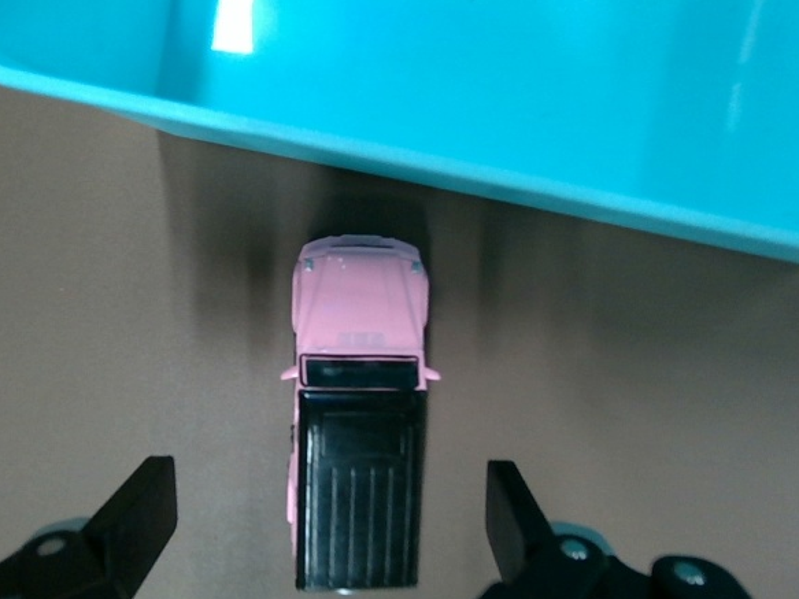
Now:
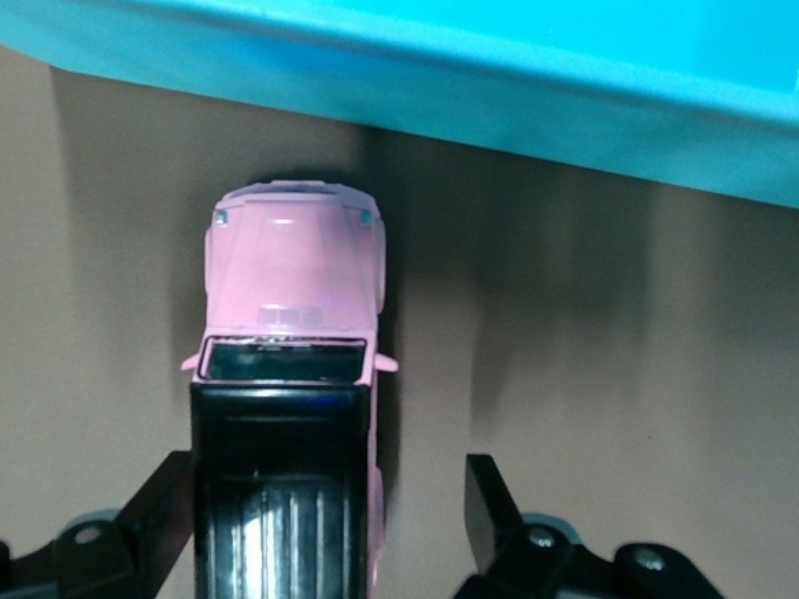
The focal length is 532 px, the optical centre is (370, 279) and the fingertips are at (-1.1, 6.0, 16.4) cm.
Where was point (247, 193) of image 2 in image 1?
[326, 246]
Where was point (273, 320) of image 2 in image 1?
[349, 342]
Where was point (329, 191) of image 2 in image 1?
[387, 245]
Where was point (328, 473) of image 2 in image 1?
[396, 453]
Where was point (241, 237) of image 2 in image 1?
[324, 281]
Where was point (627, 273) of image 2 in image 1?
[594, 293]
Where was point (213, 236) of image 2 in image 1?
[301, 277]
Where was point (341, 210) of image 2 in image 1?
[398, 261]
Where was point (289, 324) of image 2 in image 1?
[361, 345]
